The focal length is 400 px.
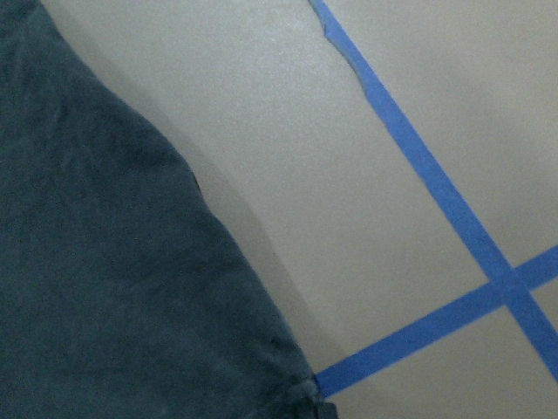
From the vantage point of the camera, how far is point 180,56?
0.731 feet

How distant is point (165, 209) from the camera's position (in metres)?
0.195

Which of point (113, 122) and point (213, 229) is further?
point (113, 122)

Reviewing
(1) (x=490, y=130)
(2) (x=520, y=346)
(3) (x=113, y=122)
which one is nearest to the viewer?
(2) (x=520, y=346)

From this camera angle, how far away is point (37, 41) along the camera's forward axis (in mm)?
240

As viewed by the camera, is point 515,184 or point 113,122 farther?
point 113,122

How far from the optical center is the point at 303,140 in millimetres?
193

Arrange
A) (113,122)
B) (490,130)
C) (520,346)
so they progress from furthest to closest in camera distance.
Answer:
(113,122) → (490,130) → (520,346)

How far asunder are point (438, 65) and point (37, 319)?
22.8 centimetres

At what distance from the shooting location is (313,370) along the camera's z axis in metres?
0.167

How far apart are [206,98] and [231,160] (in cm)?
3.9

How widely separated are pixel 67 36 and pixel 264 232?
0.181 meters

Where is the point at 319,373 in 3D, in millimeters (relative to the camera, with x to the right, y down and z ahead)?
(16, 68, 165)

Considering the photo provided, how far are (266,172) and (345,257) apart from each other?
55 millimetres

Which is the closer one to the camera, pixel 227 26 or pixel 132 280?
pixel 132 280

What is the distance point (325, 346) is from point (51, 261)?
14.3 centimetres

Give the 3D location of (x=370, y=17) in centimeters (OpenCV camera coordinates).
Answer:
(4.5, -9.5, 20.0)

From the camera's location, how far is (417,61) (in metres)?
0.189

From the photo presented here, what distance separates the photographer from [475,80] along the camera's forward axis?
0.180m

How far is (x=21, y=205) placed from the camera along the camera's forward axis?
0.217m

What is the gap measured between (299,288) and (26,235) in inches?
5.83

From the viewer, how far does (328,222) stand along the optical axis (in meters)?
0.180

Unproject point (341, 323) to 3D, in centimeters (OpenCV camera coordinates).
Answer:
(2.6, 4.8, 16.8)
